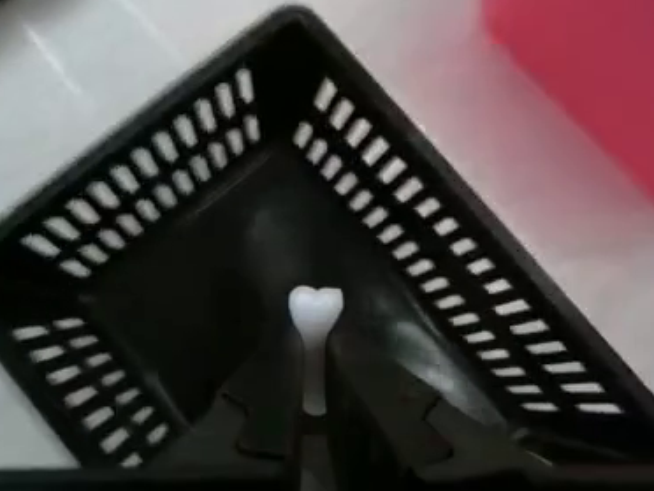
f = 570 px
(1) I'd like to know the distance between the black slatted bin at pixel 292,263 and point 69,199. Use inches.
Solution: approx. 3.0 inches
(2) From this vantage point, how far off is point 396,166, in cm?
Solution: approx. 18.6 centimeters
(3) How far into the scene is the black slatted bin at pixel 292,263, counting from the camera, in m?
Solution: approx. 0.186 meters
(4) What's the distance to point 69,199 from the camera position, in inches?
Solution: approx. 5.2 inches
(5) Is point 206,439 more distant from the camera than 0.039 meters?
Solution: yes
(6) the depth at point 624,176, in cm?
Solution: approx. 21.4 centimeters
